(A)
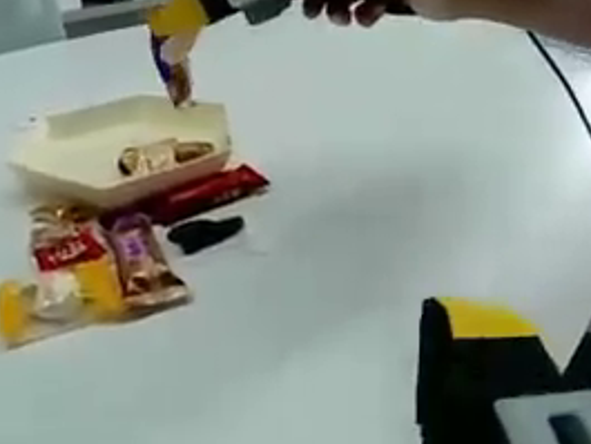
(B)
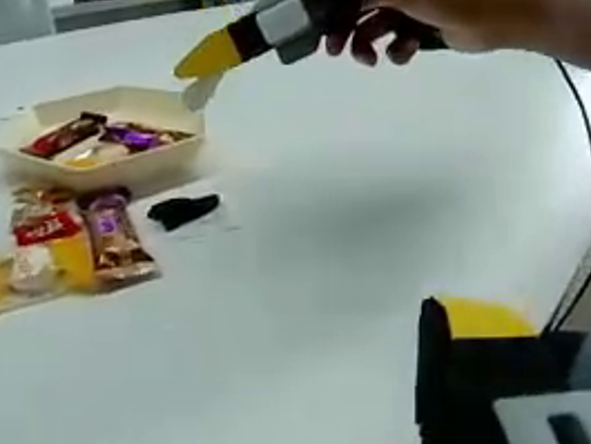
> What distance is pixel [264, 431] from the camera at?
19.9 cm
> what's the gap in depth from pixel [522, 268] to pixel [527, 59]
45.0 cm
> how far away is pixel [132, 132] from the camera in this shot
39.4 cm
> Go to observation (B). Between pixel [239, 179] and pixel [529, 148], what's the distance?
29.8 cm
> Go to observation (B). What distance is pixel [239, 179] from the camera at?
39.4 cm
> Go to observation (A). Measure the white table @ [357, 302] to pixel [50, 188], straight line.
25.3 cm
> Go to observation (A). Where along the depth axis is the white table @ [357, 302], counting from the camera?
27.7 cm
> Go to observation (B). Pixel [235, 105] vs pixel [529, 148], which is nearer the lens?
pixel [529, 148]
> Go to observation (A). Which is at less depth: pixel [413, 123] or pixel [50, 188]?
pixel [50, 188]
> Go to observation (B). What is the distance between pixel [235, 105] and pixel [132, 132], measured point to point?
17.6 cm
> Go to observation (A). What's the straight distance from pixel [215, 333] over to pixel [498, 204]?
24.2 cm
